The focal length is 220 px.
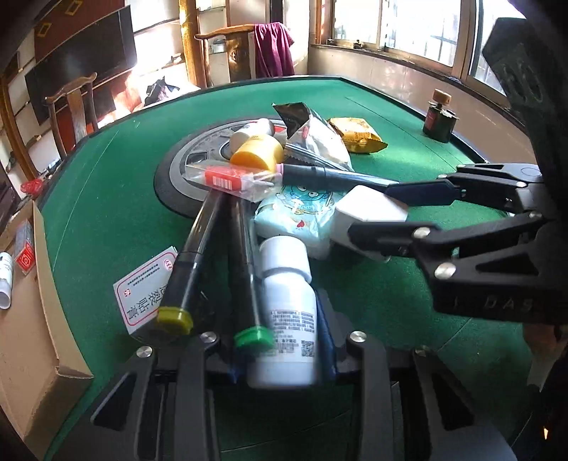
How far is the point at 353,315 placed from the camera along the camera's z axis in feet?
0.400

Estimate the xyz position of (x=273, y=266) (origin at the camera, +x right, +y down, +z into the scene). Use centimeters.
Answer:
(-0.4, 1.4, 10.4)

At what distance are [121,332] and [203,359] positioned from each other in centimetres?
10.1

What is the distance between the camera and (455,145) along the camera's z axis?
0.964ft

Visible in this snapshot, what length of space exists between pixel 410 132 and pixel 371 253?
309mm

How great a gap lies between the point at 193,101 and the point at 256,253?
1.646ft

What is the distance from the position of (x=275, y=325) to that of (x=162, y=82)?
1.891m

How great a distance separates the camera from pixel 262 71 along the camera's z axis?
0.935 meters

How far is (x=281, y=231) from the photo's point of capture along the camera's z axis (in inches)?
5.45

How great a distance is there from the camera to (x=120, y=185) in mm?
215

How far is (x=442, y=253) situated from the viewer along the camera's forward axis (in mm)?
74

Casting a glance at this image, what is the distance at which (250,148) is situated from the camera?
0.546 feet

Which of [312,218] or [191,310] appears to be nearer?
[191,310]

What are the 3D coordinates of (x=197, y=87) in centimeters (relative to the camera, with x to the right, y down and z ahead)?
(-76.2, -134.4, 148.6)

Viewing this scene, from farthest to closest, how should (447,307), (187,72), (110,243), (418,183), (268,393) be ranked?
(187,72) → (110,243) → (418,183) → (268,393) → (447,307)

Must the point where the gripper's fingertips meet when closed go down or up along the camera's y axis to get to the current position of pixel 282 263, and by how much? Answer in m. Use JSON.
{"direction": "up", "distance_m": 0.023}

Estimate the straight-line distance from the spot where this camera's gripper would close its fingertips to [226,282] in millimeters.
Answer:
37

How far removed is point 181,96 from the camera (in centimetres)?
45.2

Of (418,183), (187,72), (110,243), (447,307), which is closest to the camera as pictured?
(447,307)

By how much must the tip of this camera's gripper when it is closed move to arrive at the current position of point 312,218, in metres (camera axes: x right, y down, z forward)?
(0.020, -0.048, 0.013)

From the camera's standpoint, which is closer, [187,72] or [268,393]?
[268,393]

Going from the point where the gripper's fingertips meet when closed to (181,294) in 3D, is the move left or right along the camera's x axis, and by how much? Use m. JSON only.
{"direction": "left", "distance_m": 0.041}

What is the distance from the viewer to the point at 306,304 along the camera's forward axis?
9.1 cm

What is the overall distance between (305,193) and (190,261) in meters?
0.096

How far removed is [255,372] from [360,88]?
0.686m

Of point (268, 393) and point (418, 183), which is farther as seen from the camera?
point (418, 183)

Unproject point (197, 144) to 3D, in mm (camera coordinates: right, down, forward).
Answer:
(-115, -127, 259)
